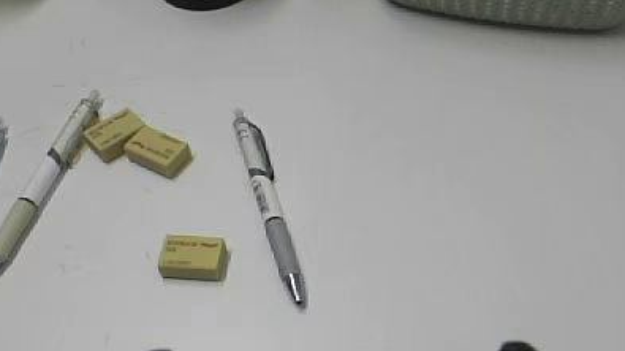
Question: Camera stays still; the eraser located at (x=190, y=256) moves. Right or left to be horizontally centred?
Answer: right

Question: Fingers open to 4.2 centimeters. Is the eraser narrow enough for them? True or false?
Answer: true

